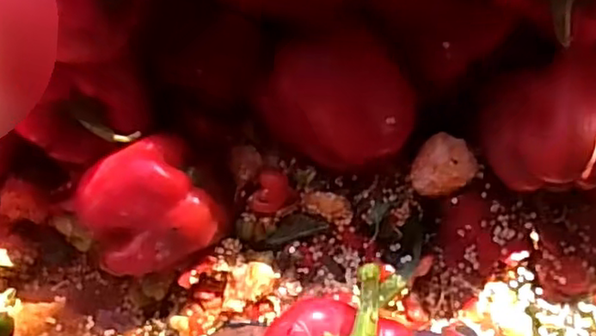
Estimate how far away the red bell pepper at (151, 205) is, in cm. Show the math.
Edge pixels: (91, 235), (215, 174)
Physical size ≈ 9.5 cm
Size in the image = √((215 − 91)² + (235 − 174)²) = 138 px
Focal length ≈ 640 px
Distance from the camera = focal length × physical size ÷ size in the image = 640 × 9.5 ÷ 138 = 44.1 cm
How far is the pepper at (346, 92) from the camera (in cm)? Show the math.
Edge pixels: (257, 99), (416, 99)
Physical size ≈ 10.5 cm
Size in the image = 416 − 257 = 159 px
Distance from the camera = focal length × physical size ÷ size in the image = 640 × 10.5 ÷ 159 = 42.3 cm
